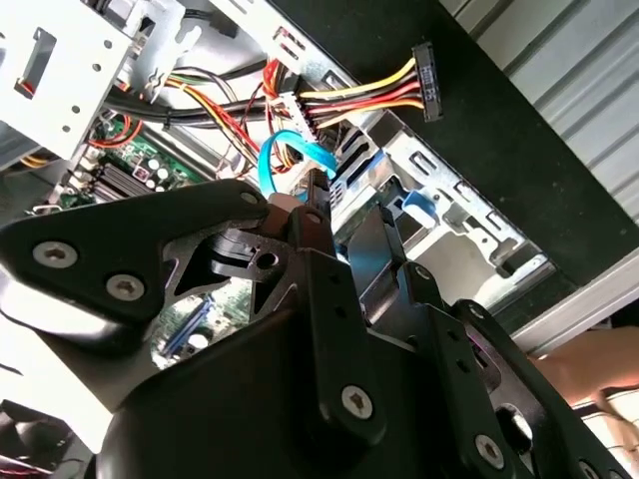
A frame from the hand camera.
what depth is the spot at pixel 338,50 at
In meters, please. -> Roughly 0.134 meters.
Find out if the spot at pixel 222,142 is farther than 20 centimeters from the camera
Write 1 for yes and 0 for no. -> 1
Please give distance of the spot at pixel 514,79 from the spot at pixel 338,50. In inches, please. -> Roughly 9.2 inches.
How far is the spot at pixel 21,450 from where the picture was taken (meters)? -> Roughly 0.312 meters.
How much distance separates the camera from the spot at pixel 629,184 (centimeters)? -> Roughly 35.4 centimeters.
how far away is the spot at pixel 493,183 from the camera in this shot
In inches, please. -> Roughly 6.3 inches.
